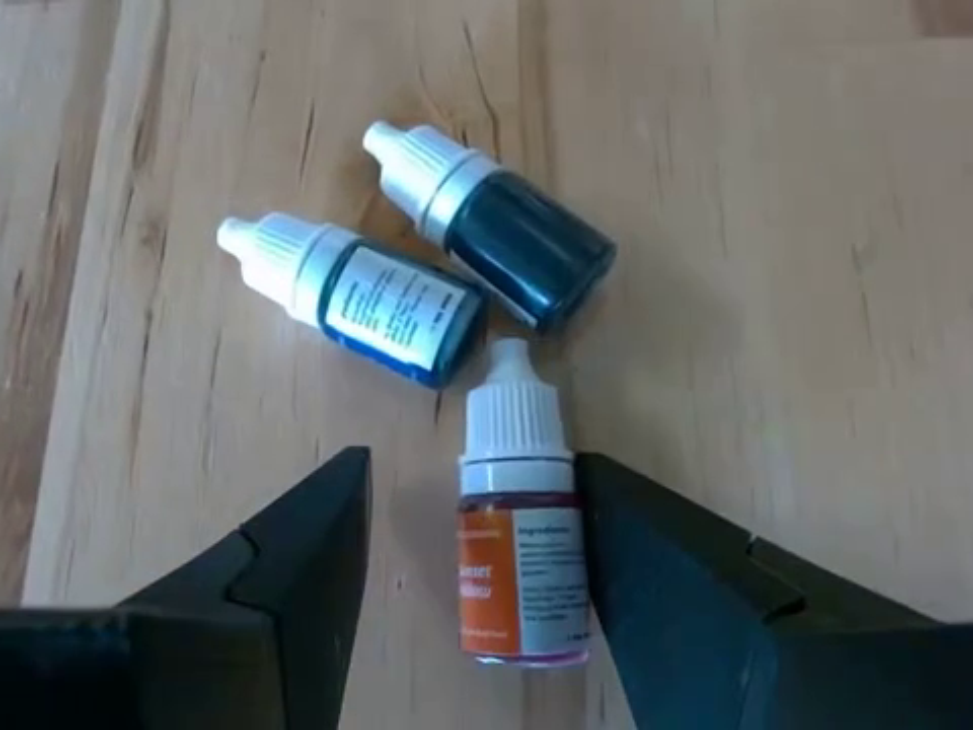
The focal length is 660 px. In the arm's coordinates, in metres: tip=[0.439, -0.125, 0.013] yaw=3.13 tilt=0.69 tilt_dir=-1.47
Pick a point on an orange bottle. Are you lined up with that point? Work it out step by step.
Orange bottle: at (521, 552)
Where the gripper would land, going straight down: (486, 484)
Gap right in the picture ≈ 0.004 m
Gap up in the picture ≈ -0.012 m
Picture right, in the arm's axes = (cos(yaw), sin(yaw)) = (cos(3.13), sin(3.13)) = (-1.000, 0.012)
Picture up, in the arm's axes = (-sin(yaw), cos(yaw)) = (-0.012, -1.000)
Move = gap right · picture right + gap up · picture up = 0.004 · (-1.000, 0.012) + (-0.012) · (-0.012, -1.000) = (-0.004, 0.012) m
New position = tip + move = (0.439, -0.125) + (-0.004, 0.012) = (0.435, -0.113) m
Length of the move = √((-0.004)² + 0.012²) = 0.013 m
Lined up (within 0.02 m)? 0.013 < 0.02, so yes
